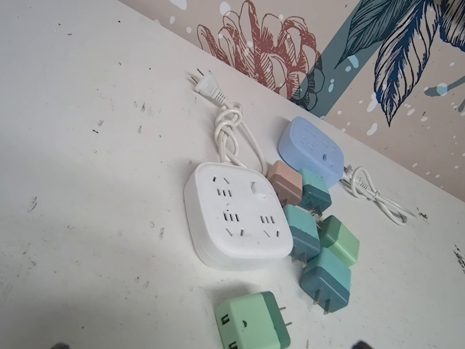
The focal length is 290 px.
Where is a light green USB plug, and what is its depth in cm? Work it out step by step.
Position in the image: (253, 327)
Endpoints: (220, 336), (282, 317)
Size in the image = sqrt((282 - 220)^2 + (336 - 317)^2) = 65 px
Physical size: about 4.9 cm
Depth = focal length * physical size / size in the image = 290 * 4.9 / 65 = 21.9 cm
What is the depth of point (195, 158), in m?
0.32
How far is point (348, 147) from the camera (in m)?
0.55
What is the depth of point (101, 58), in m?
0.35
